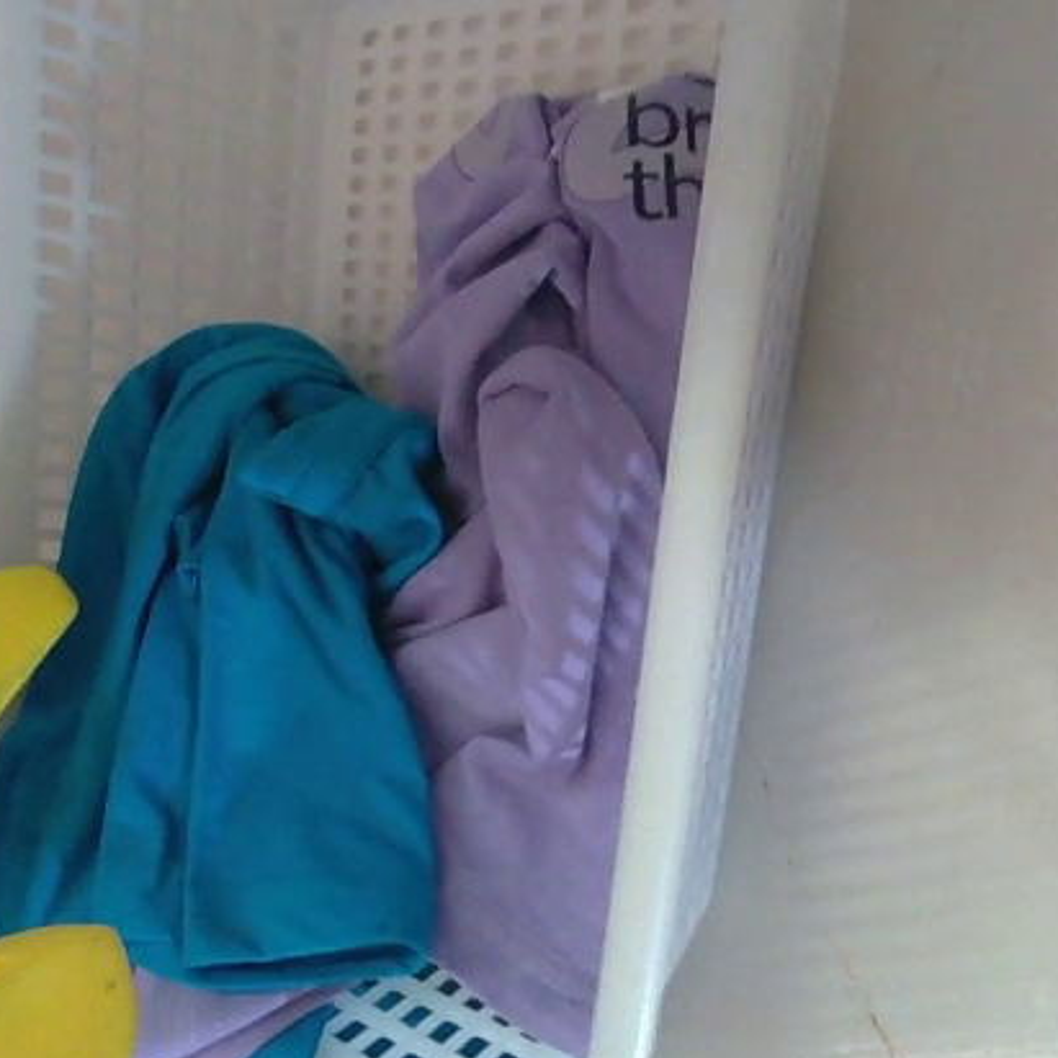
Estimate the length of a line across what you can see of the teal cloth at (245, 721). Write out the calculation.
Actual size ≈ 17.9 cm
Endpoints: (176, 980), (342, 366)
Size in pixels = √((342 − 176)² + (980 − 366)²) = 636 px
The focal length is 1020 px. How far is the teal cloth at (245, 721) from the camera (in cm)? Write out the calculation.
Depth = focal length × actual size / size in pixels = 1020 × 17.9 / 636 = 28.7 cm
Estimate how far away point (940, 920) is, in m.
0.267
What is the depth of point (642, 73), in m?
0.290
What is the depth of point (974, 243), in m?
0.245
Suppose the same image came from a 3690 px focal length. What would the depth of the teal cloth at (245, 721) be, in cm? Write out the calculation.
Depth = focal length × actual size / size in pixels = 3690 × 17.9 / 636 = 103.9 cm
